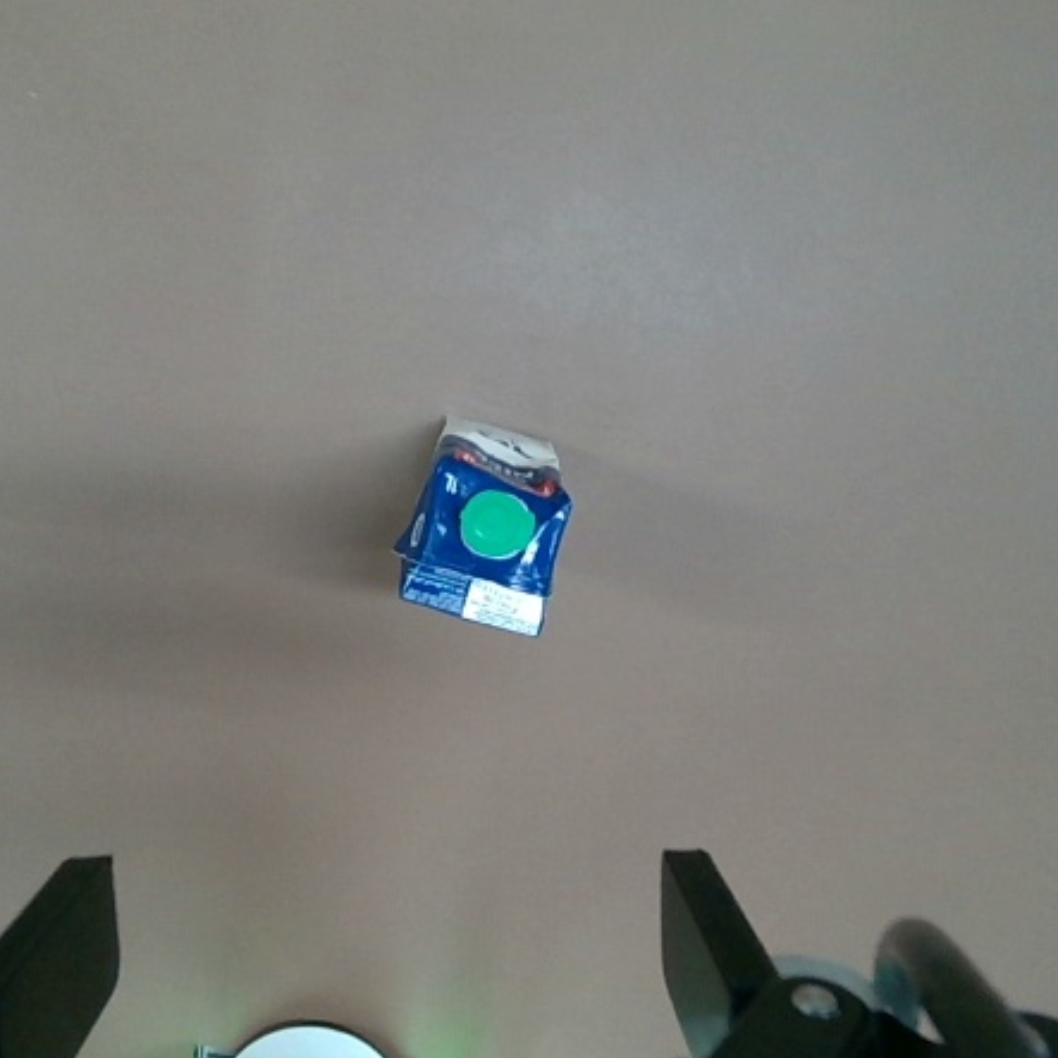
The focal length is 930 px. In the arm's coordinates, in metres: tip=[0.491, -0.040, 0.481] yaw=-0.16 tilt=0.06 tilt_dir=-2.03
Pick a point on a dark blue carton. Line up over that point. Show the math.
Dark blue carton: at (478, 545)
Spot straight below the gripper: (432, 551)
Offset right in the image ≈ 0.023 m
Offset up in the image ≈ 0.003 m
Image right, in the arm's axes = (cos(yaw), sin(yaw)) = (cos(-0.16), sin(-0.16)) = (0.987, -0.159)
Image up, in the arm's axes = (-sin(yaw), cos(yaw)) = (0.159, 0.987)
Move = offset right · image right + offset up · image up = 0.023 · (0.987, -0.159) + 0.003 · (0.159, 0.987) = (0.023, -0.001) m
Target = tip + move = (0.491, -0.040) + (0.023, -0.001) = (0.514, -0.041) m
Length of the move = √(0.023² + (-0.001)²) = 0.023 m
Lined up already (within 0.02 m)? 0.023 ≥ 0.02, so no
